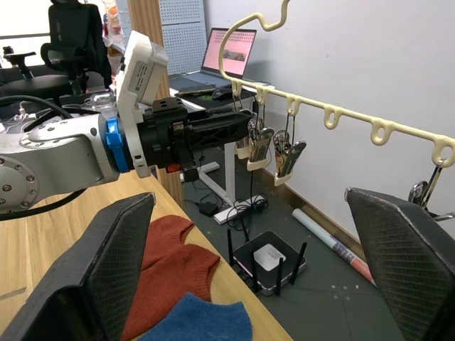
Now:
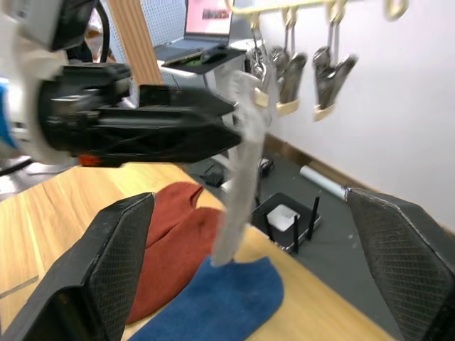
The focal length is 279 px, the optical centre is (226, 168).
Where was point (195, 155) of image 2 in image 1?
moved
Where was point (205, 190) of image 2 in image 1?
[195, 226]
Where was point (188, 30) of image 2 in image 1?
[205, 65]
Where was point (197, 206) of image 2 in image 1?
[186, 242]
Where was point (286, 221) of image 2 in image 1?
[272, 261]
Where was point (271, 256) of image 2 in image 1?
[245, 302]
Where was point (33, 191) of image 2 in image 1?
hidden
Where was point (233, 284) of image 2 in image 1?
[206, 324]
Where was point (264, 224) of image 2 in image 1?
[250, 261]
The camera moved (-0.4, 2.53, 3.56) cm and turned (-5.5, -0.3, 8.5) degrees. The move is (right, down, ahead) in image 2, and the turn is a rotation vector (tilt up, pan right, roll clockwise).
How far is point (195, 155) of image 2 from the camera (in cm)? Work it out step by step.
In image 1: it moved, so can't triangulate
Depth by eye ≈ 15.6 cm
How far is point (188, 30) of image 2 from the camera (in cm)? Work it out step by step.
In image 1: (205, 65)
Lens distortion: small
Corrected for the turn = (205, 65) rotated by (5.5, 0.3, -8.5) degrees = (188, 38)
Parallax in y = 38 − 30 = 8 px, too small to triangulate
Depth by eye ≈ 134.8 cm
